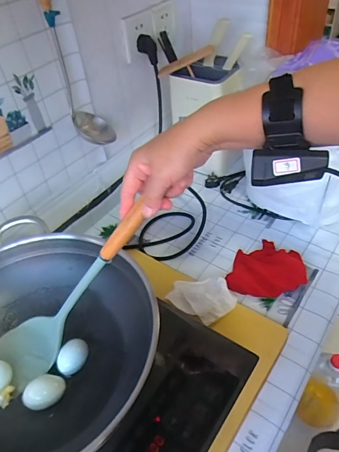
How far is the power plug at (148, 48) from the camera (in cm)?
75.5
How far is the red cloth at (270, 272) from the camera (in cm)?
69.8
